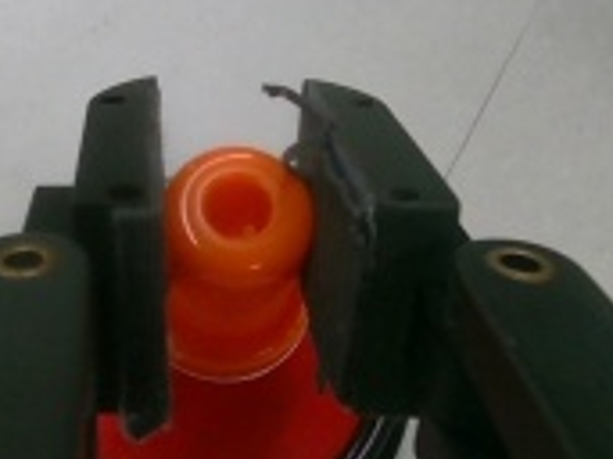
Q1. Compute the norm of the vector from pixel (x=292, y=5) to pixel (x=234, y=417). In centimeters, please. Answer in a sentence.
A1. A string stretched from pixel (x=292, y=5) to pixel (x=234, y=417) would measure 11.0 centimeters.

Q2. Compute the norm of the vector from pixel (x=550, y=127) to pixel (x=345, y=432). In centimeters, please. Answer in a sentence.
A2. A string stretched from pixel (x=550, y=127) to pixel (x=345, y=432) would measure 9.4 centimeters.

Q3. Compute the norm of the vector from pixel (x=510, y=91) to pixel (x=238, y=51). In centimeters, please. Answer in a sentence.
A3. A string stretched from pixel (x=510, y=91) to pixel (x=238, y=51) would measure 6.4 centimeters.

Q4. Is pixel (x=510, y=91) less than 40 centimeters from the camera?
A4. Yes

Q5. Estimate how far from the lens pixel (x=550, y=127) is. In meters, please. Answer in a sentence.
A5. In this image, the depth of pixel (x=550, y=127) is roughly 0.186 meters.

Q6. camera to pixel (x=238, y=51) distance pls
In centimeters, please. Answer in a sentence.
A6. Pixel (x=238, y=51) has a depth from the camera of 18.2 centimeters.

